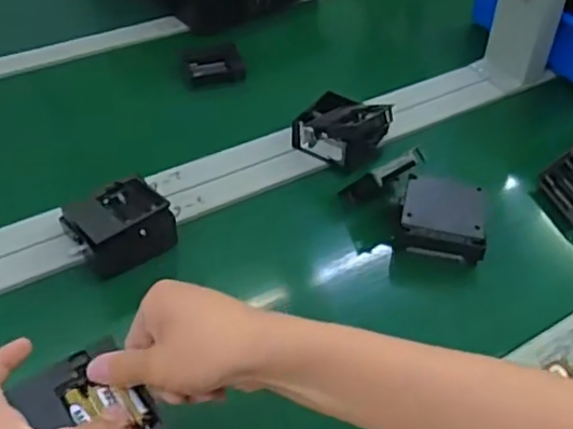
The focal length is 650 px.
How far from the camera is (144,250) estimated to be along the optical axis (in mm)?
643

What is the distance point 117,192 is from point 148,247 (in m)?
0.069

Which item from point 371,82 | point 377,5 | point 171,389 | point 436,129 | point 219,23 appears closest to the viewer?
point 171,389

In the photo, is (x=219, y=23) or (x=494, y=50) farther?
(x=219, y=23)

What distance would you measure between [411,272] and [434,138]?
0.245m

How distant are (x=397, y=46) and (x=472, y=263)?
3.459 feet

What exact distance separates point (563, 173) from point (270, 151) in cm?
34.2

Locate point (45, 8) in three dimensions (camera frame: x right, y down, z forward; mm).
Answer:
(-431, -372, 1184)

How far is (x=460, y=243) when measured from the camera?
25.32 inches

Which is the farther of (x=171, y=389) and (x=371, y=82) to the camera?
(x=371, y=82)

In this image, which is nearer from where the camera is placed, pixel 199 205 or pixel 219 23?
pixel 199 205

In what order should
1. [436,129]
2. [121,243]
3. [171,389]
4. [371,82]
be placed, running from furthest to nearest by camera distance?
1. [371,82]
2. [436,129]
3. [121,243]
4. [171,389]

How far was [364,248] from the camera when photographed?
741mm

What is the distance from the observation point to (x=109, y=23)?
1.207 m

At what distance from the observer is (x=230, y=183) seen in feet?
2.438

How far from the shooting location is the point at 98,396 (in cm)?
44.8

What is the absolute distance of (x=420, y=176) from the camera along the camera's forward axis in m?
0.694

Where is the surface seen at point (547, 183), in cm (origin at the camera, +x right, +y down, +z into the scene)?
(30.2, -3.5, 74.1)

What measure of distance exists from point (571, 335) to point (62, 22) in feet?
3.295

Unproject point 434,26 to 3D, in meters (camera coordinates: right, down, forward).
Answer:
(0.296, -0.377, 1.282)

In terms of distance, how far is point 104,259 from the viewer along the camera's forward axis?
0.621m

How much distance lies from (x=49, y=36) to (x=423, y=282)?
2.759ft

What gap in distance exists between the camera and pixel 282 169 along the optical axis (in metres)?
0.759
